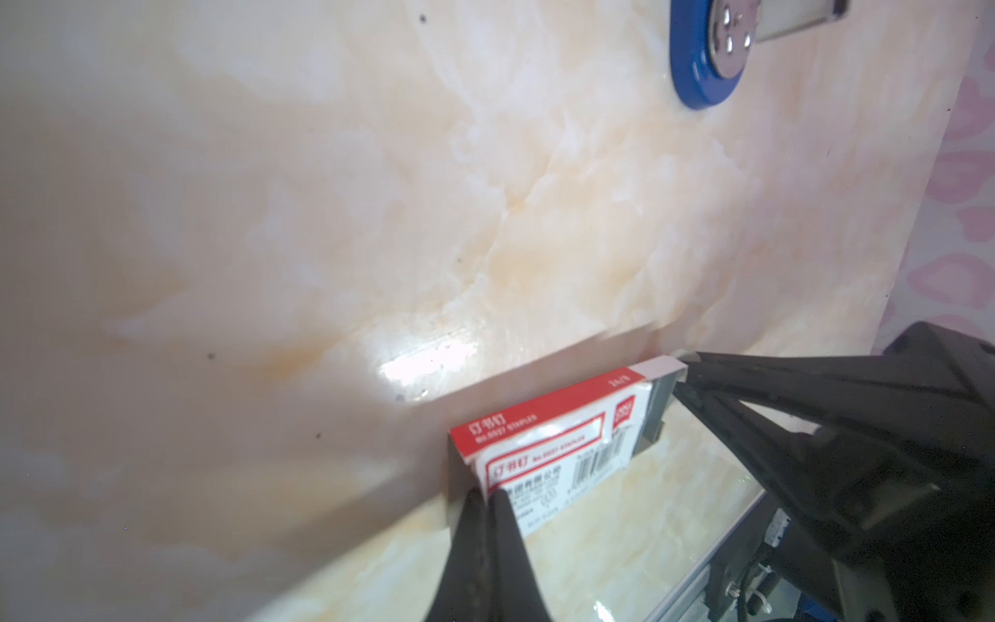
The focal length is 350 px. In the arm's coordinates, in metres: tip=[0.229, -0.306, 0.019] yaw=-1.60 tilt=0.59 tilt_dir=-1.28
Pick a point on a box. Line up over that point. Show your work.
Box: at (547, 448)
Going straight down, the gripper lands at: (458, 478)
Gap right in the image ≈ 0.021 m
Gap up in the image ≈ 0.013 m
Image right, in the arm's axes = (cos(yaw), sin(yaw)) = (cos(-1.60), sin(-1.60)) = (-0.029, -1.000)
Image up, in the arm's axes = (-sin(yaw), cos(yaw)) = (1.000, -0.029)
Move = gap right · image right + gap up · image up = 0.021 · (-0.029, -1.000) + 0.013 · (1.000, -0.029) = (0.012, -0.021) m
Goal = tip + move = (0.229, -0.306) + (0.012, -0.021) = (0.241, -0.327) m
Length of the move = √(0.012² + (-0.021)²) = 0.024 m
Lined up before moving (within 0.02 m)? 0.024 ≥ 0.02, so no
